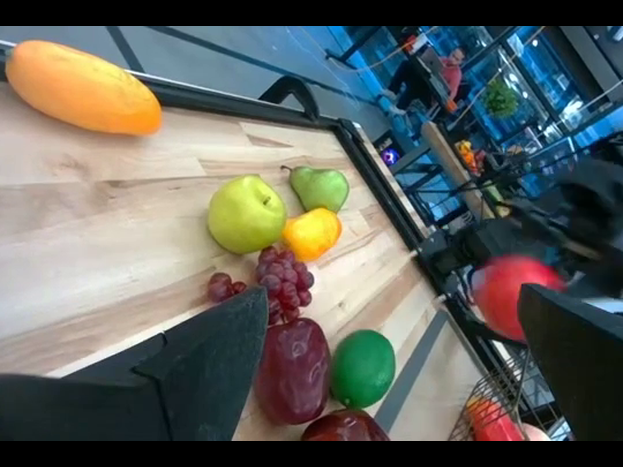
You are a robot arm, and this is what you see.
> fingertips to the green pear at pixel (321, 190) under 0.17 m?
no
